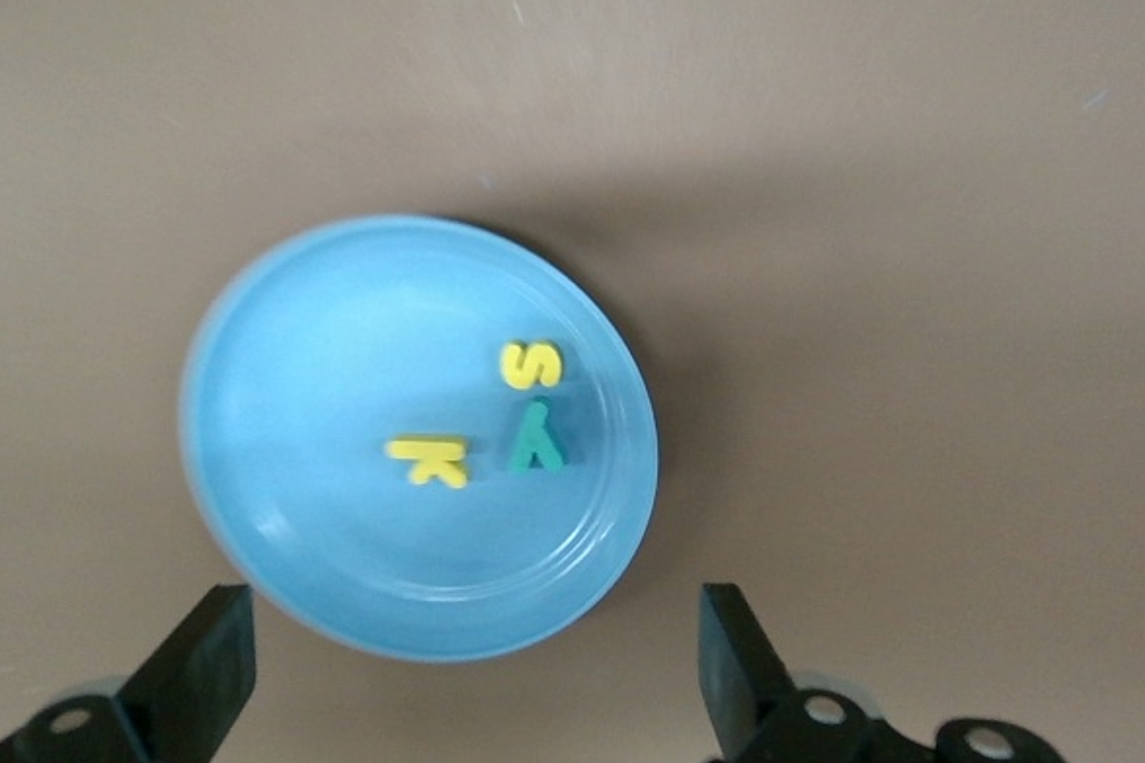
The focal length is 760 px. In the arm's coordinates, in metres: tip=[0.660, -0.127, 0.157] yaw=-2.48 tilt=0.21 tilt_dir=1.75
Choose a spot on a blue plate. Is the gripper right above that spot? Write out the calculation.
Blue plate: pixel (361, 336)
Spot straight below the gripper: (538, 365)
Gap right in the picture ≈ -0.075 m
Gap up in the picture ≈ 0.011 m
Picture right, in the arm's axes = (cos(yaw), sin(yaw)) = (cos(-2.48), sin(-2.48)) = (-0.789, -0.614)
Picture up, in the arm's axes = (-sin(yaw), cos(yaw)) = (0.614, -0.789)
Move = gap right × picture right + gap up × picture up = -0.075 × (-0.789, -0.614) + 0.011 × (0.614, -0.789) = (0.066, 0.037) m
Goal = tip + move = (0.660, -0.127) + (0.066, 0.037) = (0.726, -0.090) m
Distance to move = √(0.066² + 0.037²) = 0.076 m
Lined up (within 0.02 m)? 0.076 ≥ 0.02, so no
